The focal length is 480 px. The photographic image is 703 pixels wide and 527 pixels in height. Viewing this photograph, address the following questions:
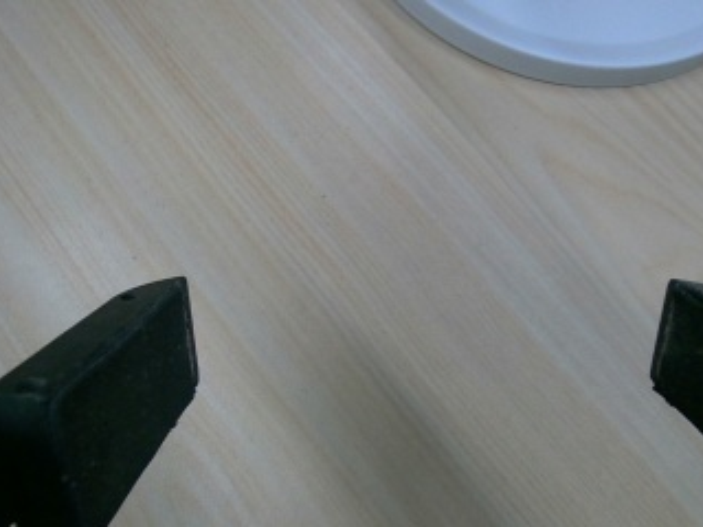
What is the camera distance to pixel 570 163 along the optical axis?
0.184 meters

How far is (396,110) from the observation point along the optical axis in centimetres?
18.8

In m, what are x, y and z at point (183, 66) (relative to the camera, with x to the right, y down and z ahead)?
(-0.066, -0.077, 0.192)

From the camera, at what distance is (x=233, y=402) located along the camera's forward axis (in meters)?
0.161

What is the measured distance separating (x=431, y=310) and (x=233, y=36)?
135mm

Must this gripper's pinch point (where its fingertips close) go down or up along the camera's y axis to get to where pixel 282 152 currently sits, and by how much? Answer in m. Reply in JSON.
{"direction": "up", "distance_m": 0.049}

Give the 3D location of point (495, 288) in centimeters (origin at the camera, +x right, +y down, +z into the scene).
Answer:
(5.3, 0.9, 17.1)

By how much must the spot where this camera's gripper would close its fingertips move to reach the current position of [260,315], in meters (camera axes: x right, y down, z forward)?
(-0.047, 0.011, 0.056)

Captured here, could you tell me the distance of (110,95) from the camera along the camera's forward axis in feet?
0.617

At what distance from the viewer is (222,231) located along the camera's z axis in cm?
17.5

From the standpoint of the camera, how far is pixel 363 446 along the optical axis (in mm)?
158

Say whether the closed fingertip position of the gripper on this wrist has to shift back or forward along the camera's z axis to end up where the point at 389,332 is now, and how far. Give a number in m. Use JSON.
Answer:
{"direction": "forward", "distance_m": 0.055}

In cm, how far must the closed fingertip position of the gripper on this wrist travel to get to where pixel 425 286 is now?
6.0

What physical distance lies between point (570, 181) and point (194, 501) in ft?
0.575

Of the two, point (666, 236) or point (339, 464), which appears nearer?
point (339, 464)

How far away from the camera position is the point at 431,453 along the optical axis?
0.516 ft

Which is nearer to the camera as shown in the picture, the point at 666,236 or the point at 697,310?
the point at 697,310

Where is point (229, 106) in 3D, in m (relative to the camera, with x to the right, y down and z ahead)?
(-0.047, -0.061, 0.188)

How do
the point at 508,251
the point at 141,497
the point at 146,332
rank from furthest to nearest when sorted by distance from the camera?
the point at 508,251
the point at 141,497
the point at 146,332

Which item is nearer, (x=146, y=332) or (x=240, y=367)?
(x=146, y=332)

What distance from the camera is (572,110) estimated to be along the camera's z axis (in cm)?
18.9

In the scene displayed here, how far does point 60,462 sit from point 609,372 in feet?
0.542

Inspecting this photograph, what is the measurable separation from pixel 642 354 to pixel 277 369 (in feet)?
0.426

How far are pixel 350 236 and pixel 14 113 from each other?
0.441 ft

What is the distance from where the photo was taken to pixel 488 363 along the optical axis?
0.164 meters

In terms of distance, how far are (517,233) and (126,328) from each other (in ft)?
0.468

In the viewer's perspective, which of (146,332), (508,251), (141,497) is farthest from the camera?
(508,251)
